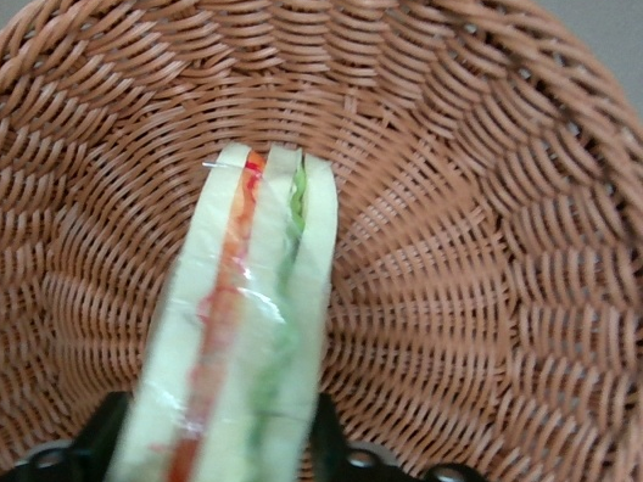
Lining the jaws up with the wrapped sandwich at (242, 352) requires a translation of 0.01 m to the right and 0.03 m up.
